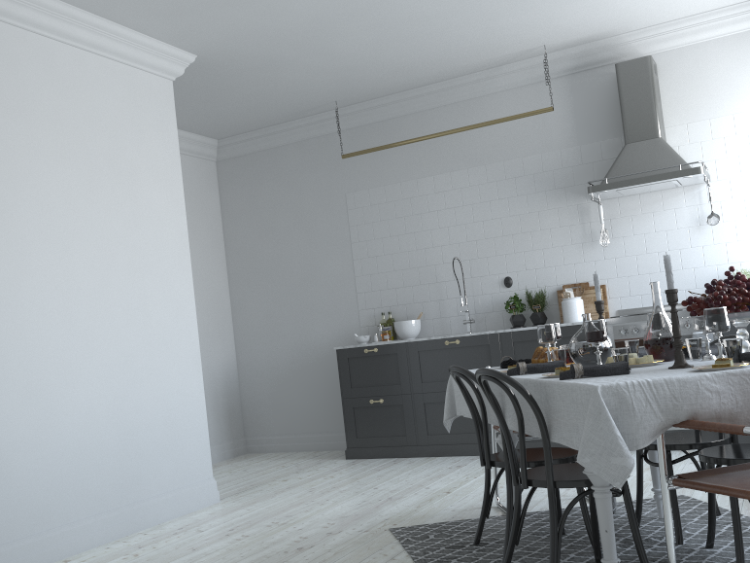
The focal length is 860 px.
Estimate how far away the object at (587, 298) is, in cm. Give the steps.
Edges: (556, 296), (609, 302)
Physical span ≈ 45.2 cm
Span in the image = √((609 - 556)² + (302 - 296)²) = 53 px
Distance = focal length · physical span / span in the image = 860 · 45.2 / 53 = 733.4 cm
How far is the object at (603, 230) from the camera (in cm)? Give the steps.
Edges: (601, 202), (602, 246)
Physical span ≈ 37.0 cm
Span in the image = √((602 - 601)² + (246 - 202)²) = 44 px
Distance = focal length · physical span / span in the image = 860 · 37.0 / 44 = 723.2 cm
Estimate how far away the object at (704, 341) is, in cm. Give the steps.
Edges: (700, 317), (714, 361)
Physical span ≈ 18.9 cm
Span in the image = √((714 - 700)² + (361 - 317)²) = 46 px
Distance = focal length · physical span / span in the image = 860 · 18.9 / 46 = 353.3 cm
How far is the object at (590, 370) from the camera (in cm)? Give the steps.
Edges: (559, 373), (630, 367)
Physical span ≈ 26.6 cm
Span in the image = √((630 - 559)² + (373 - 367)²) = 71 px
Distance = focal length · physical span / span in the image = 860 · 26.6 / 71 = 322.2 cm
